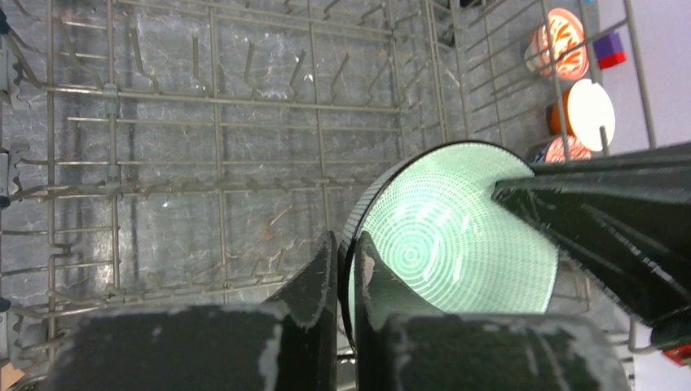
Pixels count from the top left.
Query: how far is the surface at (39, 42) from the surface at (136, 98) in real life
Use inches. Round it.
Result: 4 in
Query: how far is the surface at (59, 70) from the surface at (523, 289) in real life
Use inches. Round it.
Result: 17 in
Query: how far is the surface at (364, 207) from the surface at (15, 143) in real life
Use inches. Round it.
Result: 14 in
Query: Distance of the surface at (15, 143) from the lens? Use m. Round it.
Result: 0.31 m
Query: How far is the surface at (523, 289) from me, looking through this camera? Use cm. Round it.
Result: 17 cm
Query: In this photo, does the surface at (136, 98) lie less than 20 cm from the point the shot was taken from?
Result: nope
